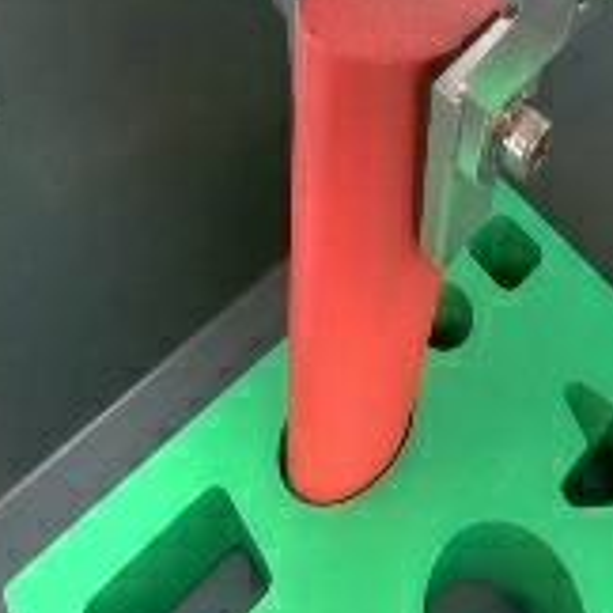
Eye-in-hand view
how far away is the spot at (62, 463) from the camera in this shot 27.0 centimetres.
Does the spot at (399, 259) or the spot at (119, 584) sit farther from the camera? The spot at (119, 584).
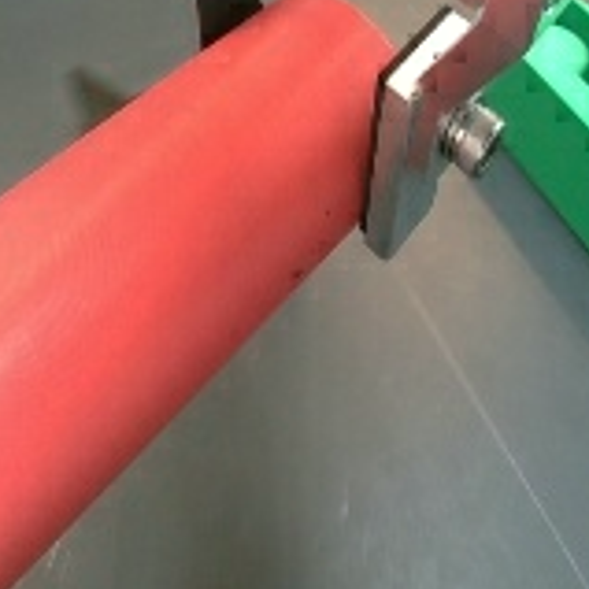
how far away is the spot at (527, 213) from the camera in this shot 33.4 centimetres.
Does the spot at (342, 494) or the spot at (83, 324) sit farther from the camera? The spot at (342, 494).
